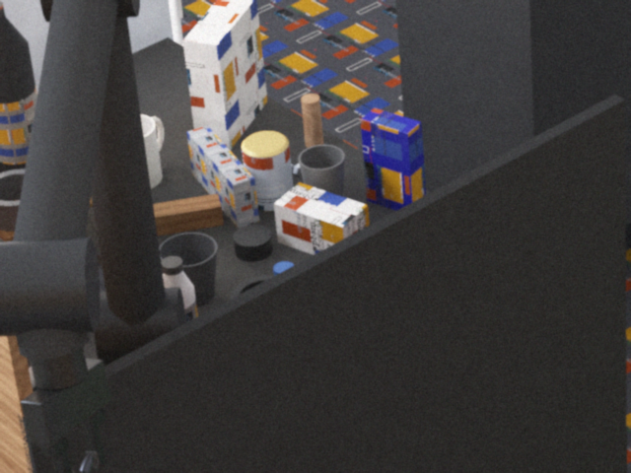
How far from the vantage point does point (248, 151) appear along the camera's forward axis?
147.34 inches

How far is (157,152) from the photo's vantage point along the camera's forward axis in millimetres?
3863

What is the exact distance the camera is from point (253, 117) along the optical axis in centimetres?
402.5

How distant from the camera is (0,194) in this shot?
372.7 cm

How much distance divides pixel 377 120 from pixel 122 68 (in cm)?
73.4

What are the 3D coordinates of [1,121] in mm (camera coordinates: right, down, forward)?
(-503, -184, 3850)

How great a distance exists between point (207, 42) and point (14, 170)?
37.9 cm

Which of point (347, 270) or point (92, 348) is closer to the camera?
point (347, 270)

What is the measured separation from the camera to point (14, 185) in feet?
12.248

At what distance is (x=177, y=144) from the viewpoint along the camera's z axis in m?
3.981

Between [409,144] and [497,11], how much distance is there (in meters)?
1.174

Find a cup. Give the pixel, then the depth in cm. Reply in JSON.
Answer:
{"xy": [323, 168], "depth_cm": 377.3}

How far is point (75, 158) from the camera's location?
108.50 inches

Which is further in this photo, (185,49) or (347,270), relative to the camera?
(185,49)

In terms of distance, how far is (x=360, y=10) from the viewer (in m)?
6.068

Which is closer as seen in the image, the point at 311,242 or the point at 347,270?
the point at 347,270

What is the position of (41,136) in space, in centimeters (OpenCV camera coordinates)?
(-31.7, -11.6, 277.9)

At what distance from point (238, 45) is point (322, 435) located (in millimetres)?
919
